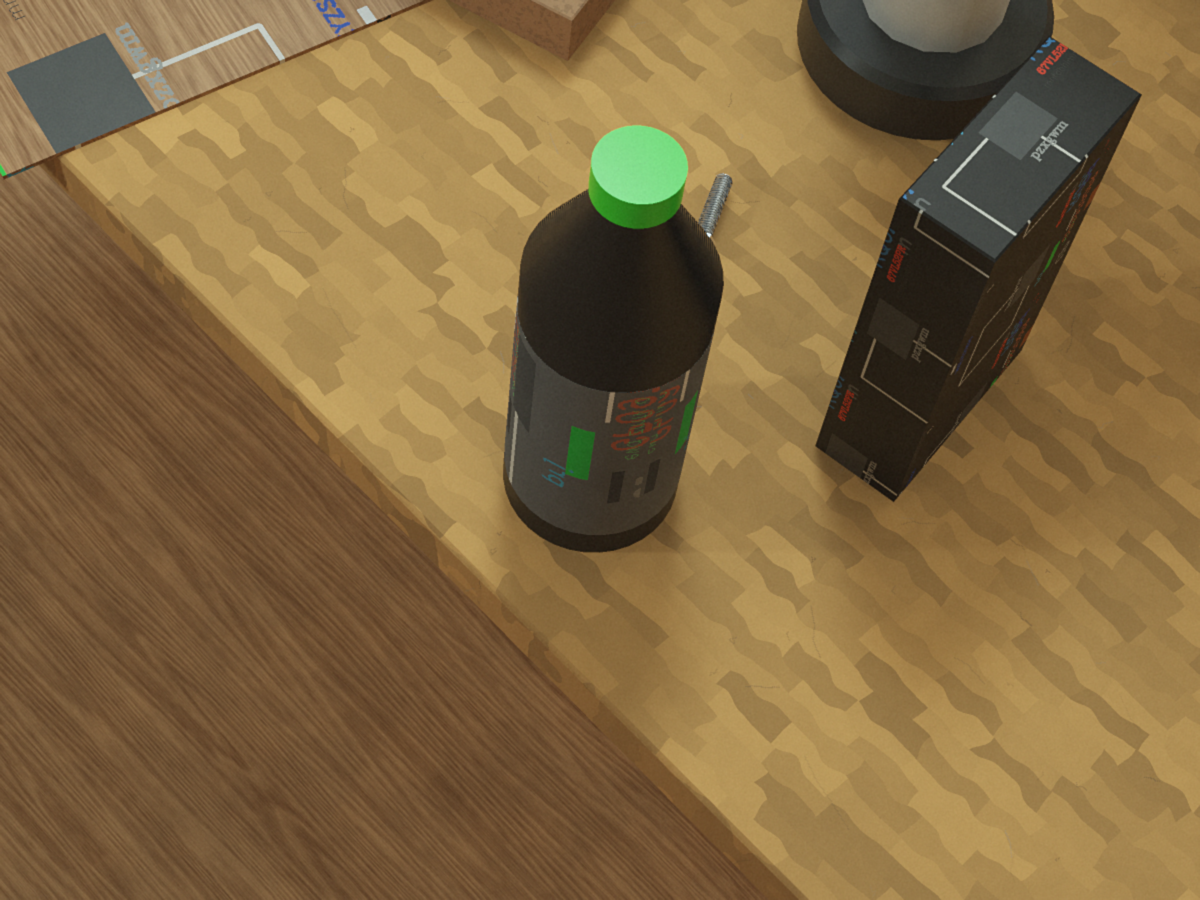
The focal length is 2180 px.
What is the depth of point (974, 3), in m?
0.894
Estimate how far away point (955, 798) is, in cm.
79.4
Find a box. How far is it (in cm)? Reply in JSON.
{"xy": [972, 263], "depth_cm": 71.4}
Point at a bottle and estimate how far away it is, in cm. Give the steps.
Position in the image: (610, 349)
Edges: (515, 317), (707, 360)
Size in pixels = √((707 − 515)² + (360 − 317)²) = 197 px
Real size ≈ 6.7 cm
Distance from the camera = focal length × real size / size in pixels = 2180 × 6.7 / 197 = 74.1 cm
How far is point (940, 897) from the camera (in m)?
0.775
